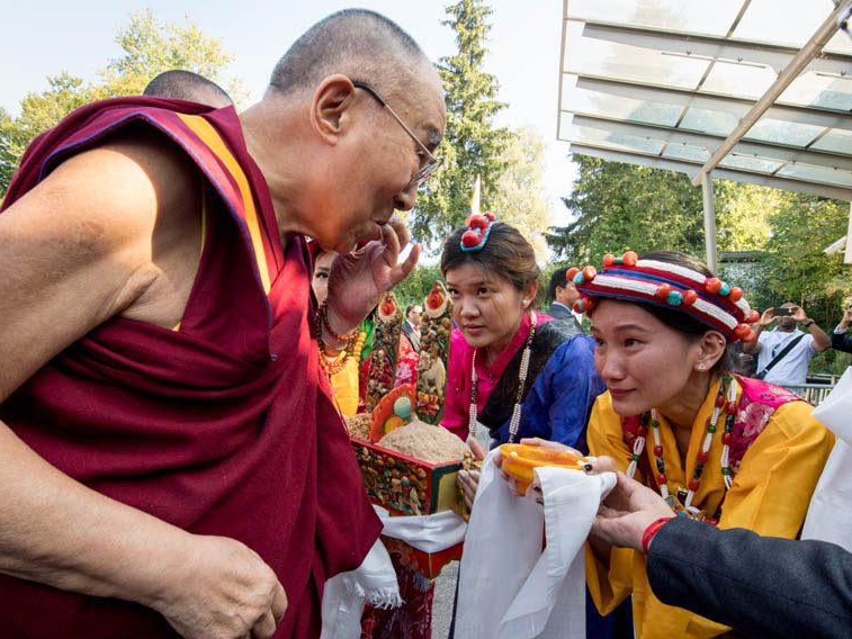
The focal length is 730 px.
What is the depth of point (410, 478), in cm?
82.8
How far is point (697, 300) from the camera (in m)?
0.799
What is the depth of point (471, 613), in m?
0.782
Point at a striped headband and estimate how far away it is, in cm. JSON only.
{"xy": [667, 293], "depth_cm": 78.8}
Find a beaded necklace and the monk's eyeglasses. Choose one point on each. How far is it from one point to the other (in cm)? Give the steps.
Beaded necklace: pixel (702, 455), depth ≈ 80.5 cm
Monk's eyeglasses: pixel (421, 147), depth ≈ 67.1 cm
Gap in the image plane ≈ 43.5 cm
Depth gap = 80.5 - 67.1 = 13.4 cm
Straight-line distance = √(gap in the image plane² + depth gap²) = √(43.5² + 13.4²) = 45.5 cm
